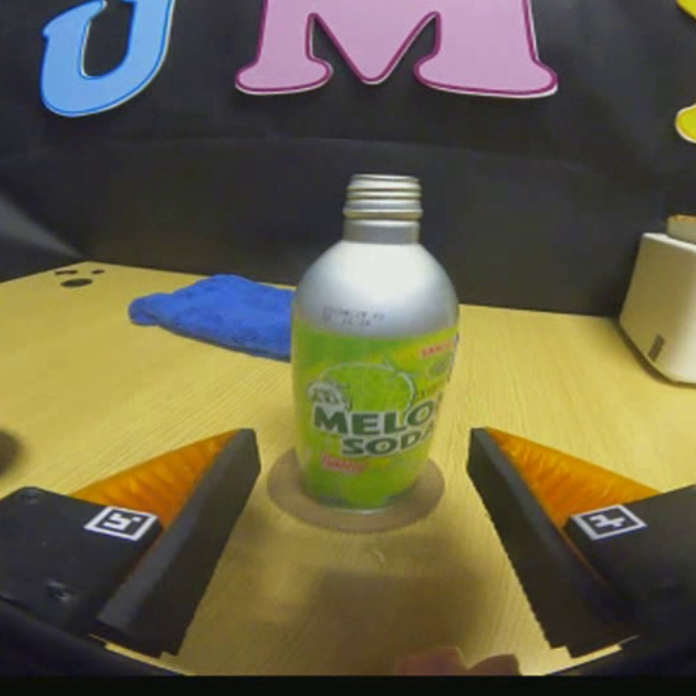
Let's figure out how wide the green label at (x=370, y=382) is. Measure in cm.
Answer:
5.8 centimetres.
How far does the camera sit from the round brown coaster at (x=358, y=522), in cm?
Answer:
16.7 centimetres.
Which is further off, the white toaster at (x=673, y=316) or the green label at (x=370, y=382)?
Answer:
The white toaster.
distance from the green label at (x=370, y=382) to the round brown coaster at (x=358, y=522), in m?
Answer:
0.094 metres.
